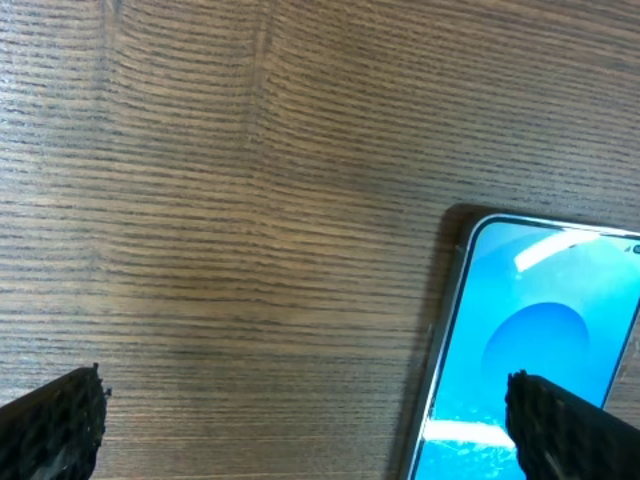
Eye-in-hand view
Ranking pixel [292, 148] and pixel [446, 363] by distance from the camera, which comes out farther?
It would be pixel [446, 363].
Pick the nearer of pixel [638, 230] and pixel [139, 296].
Pretty sure it's pixel [139, 296].
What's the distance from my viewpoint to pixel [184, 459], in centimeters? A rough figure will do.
I'd say 14 cm.
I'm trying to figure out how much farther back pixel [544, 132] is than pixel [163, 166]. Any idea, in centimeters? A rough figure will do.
Pixel [544, 132] is 2 cm farther back.
